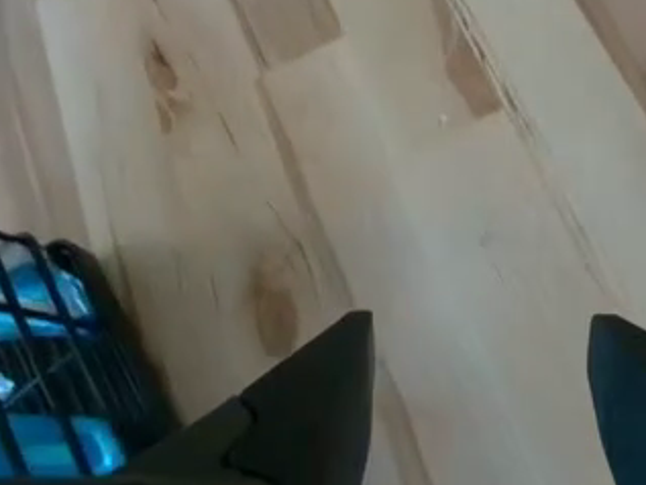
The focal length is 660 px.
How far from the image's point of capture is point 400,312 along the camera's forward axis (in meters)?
0.23

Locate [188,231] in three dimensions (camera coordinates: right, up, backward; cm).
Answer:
(-5.3, 0.5, -27.6)

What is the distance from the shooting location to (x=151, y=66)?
30.9 centimetres

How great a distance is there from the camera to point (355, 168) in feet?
0.85

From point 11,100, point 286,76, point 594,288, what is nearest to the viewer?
point 594,288

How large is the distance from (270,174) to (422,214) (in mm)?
67

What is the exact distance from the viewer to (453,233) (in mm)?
237

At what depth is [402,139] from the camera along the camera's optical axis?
10.03 inches

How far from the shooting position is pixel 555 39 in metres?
0.24

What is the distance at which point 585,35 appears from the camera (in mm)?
240

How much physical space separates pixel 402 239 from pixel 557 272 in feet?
0.19

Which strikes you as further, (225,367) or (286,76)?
(286,76)

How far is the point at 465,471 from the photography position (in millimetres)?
212

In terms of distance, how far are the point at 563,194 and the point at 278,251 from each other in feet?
0.36

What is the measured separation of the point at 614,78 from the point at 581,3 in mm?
36

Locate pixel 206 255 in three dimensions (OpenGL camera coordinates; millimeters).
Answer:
(-44, -5, -270)

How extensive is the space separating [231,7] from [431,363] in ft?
0.60

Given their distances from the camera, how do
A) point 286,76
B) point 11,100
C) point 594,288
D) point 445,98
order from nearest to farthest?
point 594,288, point 445,98, point 286,76, point 11,100

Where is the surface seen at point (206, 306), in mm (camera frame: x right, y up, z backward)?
(-43, -25, -264)

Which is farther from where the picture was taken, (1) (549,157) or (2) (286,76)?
(2) (286,76)

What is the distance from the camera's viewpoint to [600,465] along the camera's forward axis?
0.648ft

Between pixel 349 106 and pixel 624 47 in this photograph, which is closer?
pixel 624 47
